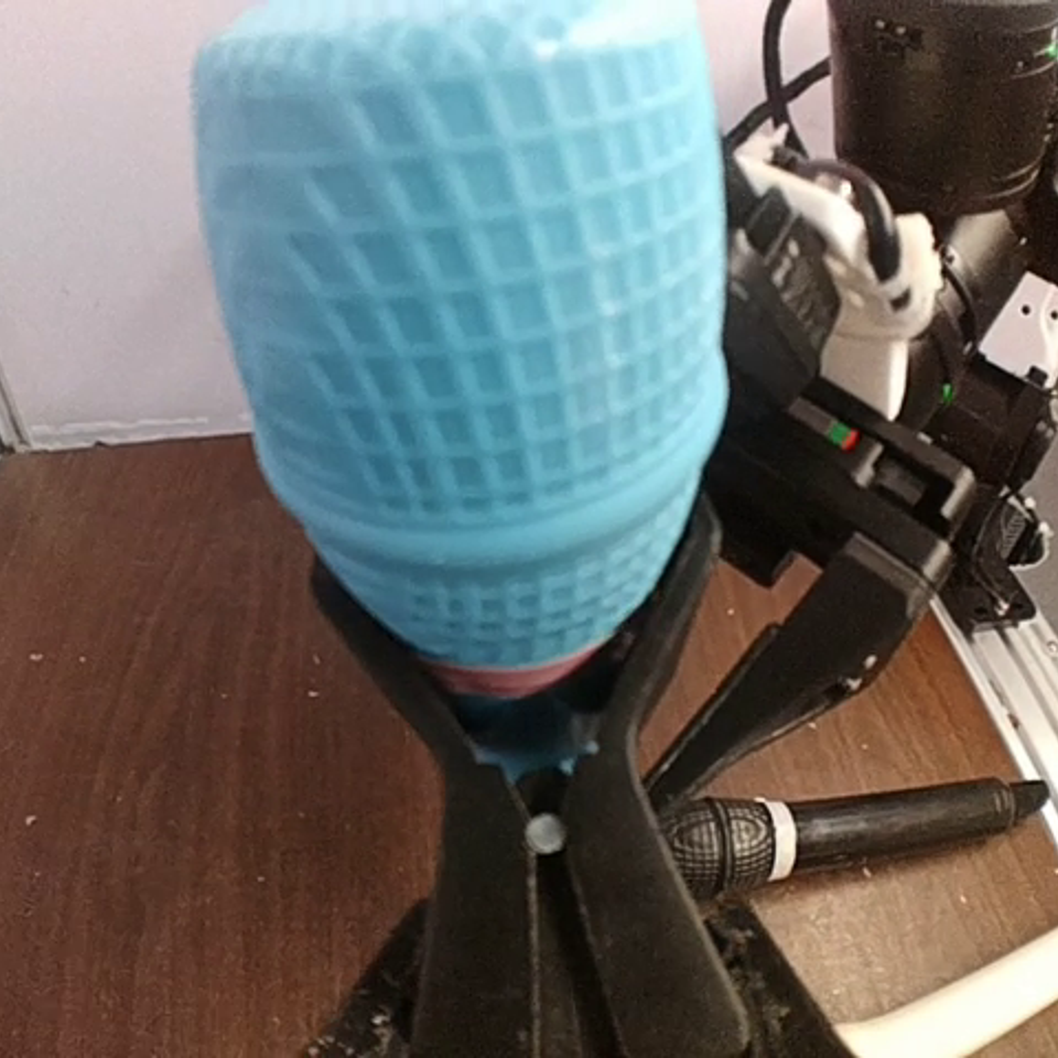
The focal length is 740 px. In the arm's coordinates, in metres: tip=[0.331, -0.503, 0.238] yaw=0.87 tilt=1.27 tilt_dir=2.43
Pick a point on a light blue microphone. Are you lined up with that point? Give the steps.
Light blue microphone: pixel (466, 221)
Going straight down, the gripper lands at: (578, 936)
Error right in the picture ≈ -0.012 m
Error up in the picture ≈ 0.021 m
Picture right, in the arm's axes = (cos(yaw), sin(yaw)) = (cos(0.87), sin(0.87)) = (0.645, 0.764)
Picture up, in the arm's axes = (-sin(yaw), cos(yaw)) = (-0.764, 0.645)
Move = error right × picture right + error up × picture up = -0.012 × (0.645, 0.764) + 0.021 × (-0.764, 0.645) = (-0.024, 0.004) m
Target = tip + move = (0.331, -0.503) + (-0.024, 0.004) = (0.307, -0.499) m
Distance to move = √((-0.024)² + 0.004²) = 0.024 m
Lined up (within 0.02 m)? 0.024 ≥ 0.02, so no
